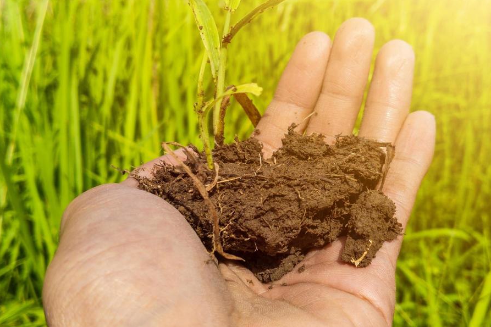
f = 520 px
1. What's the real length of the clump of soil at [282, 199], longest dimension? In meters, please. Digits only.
0.088
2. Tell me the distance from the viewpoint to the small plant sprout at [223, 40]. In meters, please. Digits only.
0.171
